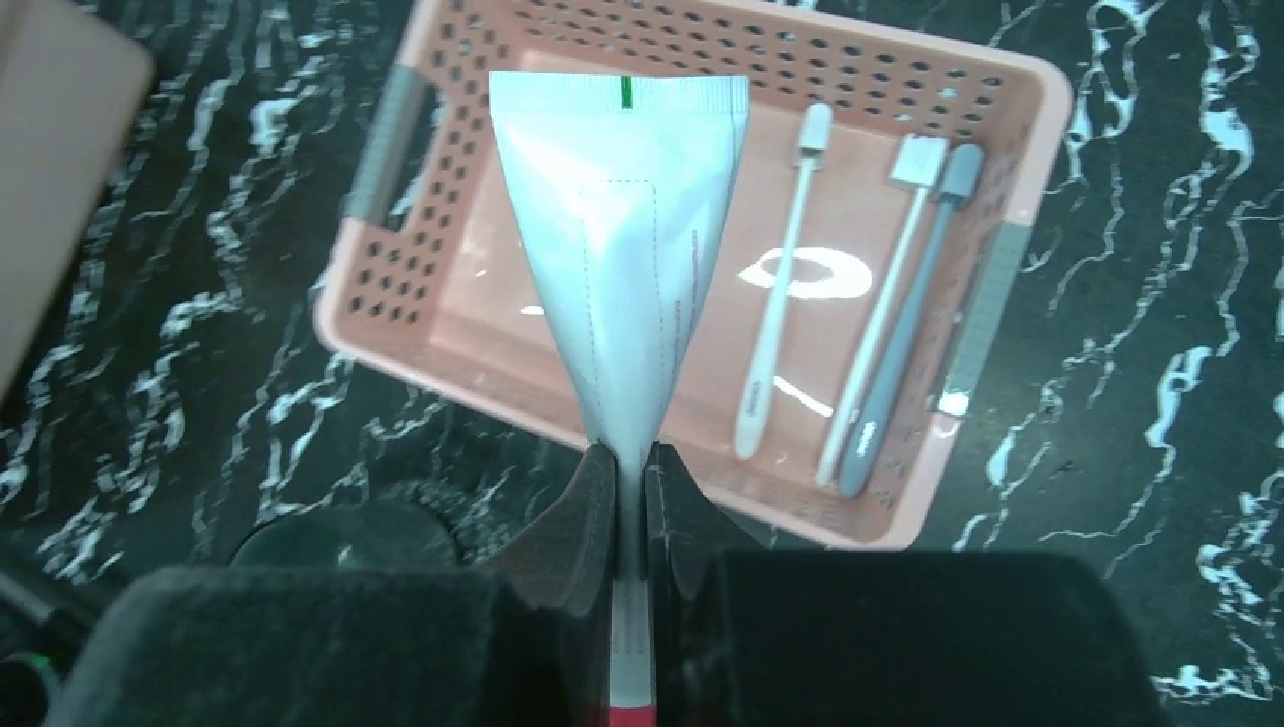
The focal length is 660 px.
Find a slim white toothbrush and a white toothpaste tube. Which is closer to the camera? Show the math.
Slim white toothbrush: pixel (777, 303), depth ≈ 35.0 cm
White toothpaste tube: pixel (624, 227), depth ≈ 12.2 cm
Comparison: 12.2 < 35.0
Closer to the camera: white toothpaste tube
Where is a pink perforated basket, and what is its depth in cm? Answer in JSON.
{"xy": [992, 288], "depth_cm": 25.5}
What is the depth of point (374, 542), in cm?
32.6
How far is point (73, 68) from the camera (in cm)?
40.9
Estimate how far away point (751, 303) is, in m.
0.357
